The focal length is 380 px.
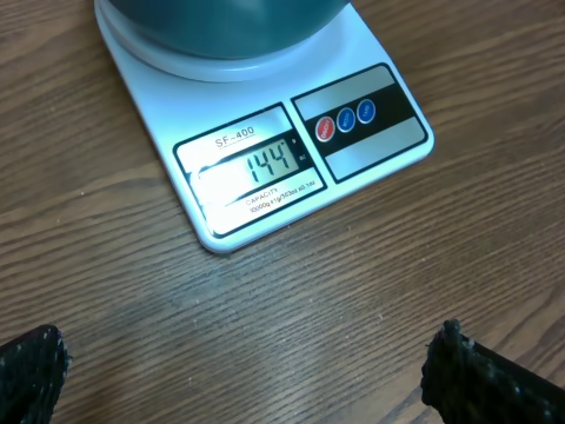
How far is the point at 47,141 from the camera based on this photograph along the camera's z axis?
210mm

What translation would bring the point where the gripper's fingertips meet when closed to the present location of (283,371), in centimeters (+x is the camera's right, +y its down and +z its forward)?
(0.8, 4.6, 9.8)

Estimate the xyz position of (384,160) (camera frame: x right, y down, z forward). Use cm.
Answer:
(5.8, -2.9, 22.4)

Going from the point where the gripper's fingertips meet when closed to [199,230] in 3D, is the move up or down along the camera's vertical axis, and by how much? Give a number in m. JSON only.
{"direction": "up", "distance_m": 0.025}

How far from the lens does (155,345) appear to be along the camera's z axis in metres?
0.186

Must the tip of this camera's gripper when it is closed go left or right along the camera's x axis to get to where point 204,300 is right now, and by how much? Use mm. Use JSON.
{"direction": "left", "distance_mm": 33}

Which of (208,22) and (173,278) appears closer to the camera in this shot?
(208,22)

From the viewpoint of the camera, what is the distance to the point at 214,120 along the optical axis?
0.208m

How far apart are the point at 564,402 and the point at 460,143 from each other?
21.7cm

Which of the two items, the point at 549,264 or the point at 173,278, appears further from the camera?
the point at 549,264

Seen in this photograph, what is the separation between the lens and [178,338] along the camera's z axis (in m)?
0.189

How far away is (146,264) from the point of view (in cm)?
19.7

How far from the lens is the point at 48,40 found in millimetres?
231

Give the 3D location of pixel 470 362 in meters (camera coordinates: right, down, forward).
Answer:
(0.039, 0.031, 0.082)

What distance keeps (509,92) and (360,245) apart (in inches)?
6.36

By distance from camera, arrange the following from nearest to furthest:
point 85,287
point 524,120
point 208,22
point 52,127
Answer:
1. point 208,22
2. point 85,287
3. point 52,127
4. point 524,120

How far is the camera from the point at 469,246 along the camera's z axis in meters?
0.232

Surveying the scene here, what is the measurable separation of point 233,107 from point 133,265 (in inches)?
3.99

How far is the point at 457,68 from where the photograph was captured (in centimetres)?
27.5

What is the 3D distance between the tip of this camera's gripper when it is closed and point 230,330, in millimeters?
105

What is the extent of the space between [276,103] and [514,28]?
208 millimetres

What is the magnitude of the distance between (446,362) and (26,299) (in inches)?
7.49

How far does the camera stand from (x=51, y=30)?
0.767 feet

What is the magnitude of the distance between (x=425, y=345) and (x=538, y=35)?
250mm

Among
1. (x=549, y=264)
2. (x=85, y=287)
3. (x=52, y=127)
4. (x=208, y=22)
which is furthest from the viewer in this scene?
(x=549, y=264)

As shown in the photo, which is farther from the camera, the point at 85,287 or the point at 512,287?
the point at 512,287

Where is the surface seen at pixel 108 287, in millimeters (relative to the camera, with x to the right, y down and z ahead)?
(-90, 39, 190)
